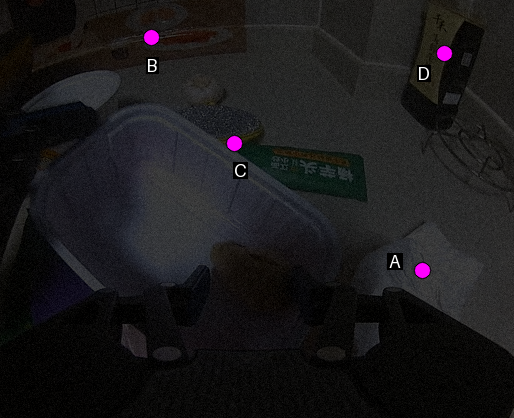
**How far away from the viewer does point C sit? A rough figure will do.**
257 mm.

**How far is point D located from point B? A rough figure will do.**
497 mm.

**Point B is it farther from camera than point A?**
Yep.

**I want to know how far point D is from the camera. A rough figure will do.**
262 mm.

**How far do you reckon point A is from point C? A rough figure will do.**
195 mm.

